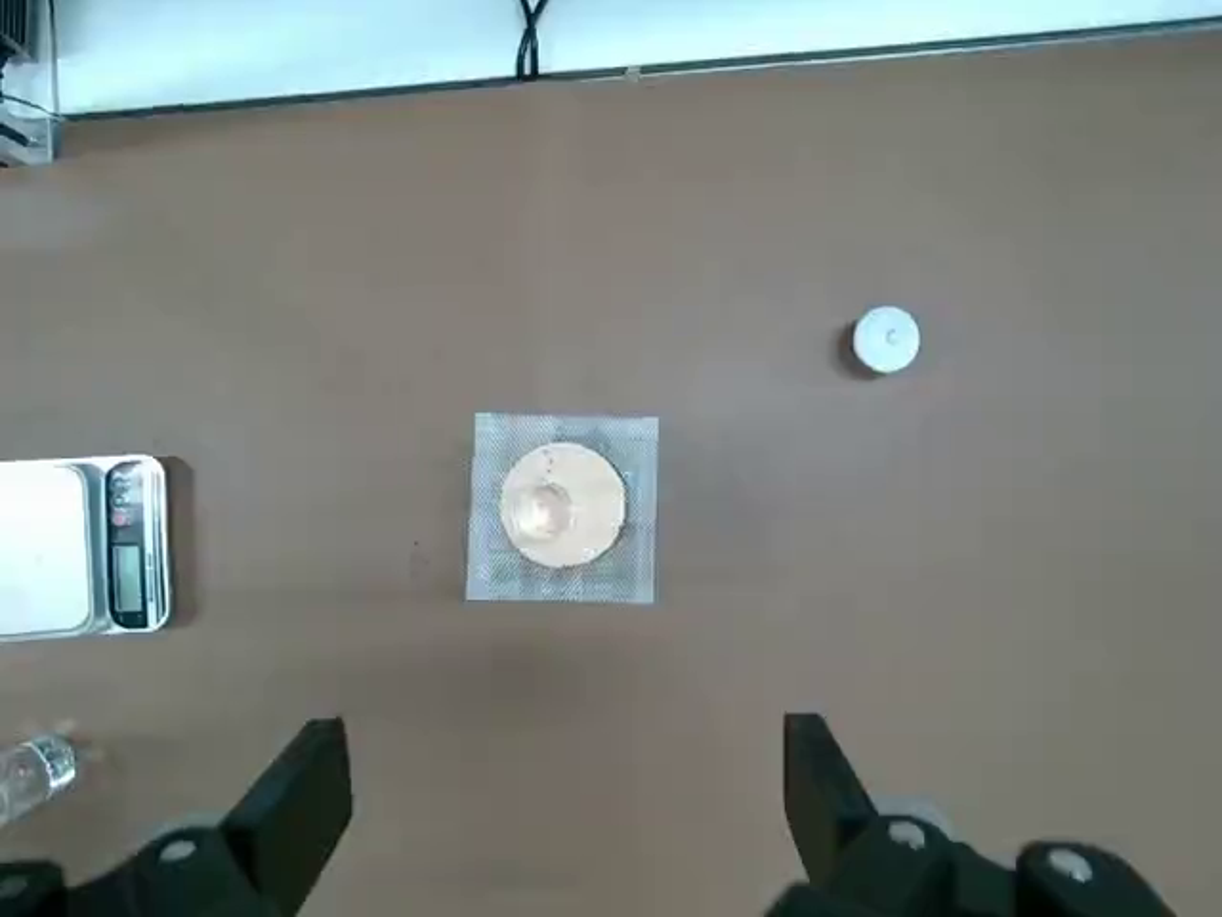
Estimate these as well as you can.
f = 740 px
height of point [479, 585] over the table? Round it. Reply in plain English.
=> Its height is 12 cm.
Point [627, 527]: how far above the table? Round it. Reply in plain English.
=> Its height is 12 cm.
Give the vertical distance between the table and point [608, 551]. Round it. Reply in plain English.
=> Its height is 12 cm.
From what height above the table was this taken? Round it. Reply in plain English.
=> It's 62 cm up.
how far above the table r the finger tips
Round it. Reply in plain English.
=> The tips are 46 cm up.
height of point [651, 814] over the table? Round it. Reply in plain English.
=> Its height is 0 cm.
